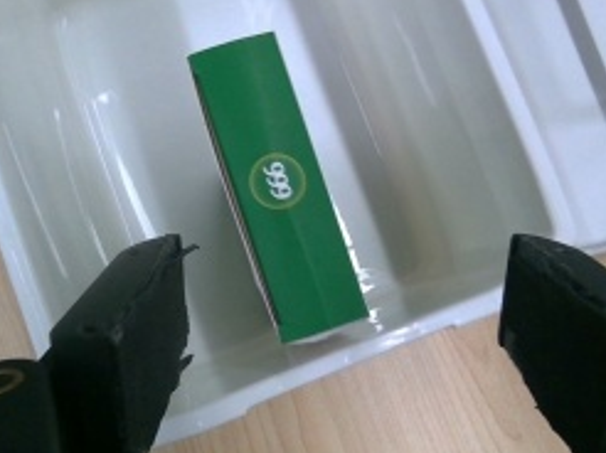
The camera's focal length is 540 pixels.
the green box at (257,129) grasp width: 1.0 inches.
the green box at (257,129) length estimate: 3.5 inches.
